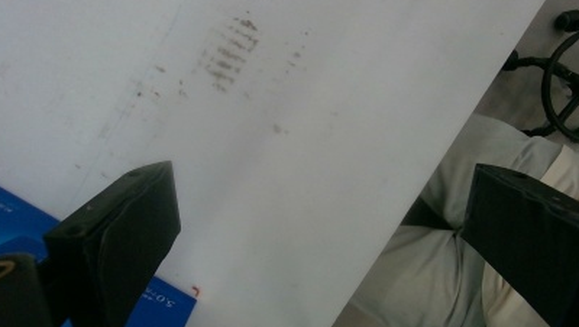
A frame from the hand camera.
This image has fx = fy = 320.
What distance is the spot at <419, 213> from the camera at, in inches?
22.7 inches
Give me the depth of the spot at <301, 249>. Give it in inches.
12.9 inches
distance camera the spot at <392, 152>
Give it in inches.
12.7 inches
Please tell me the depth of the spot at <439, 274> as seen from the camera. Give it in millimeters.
470 millimeters
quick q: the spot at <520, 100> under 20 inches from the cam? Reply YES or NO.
NO
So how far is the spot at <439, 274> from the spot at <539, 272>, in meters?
0.457 meters
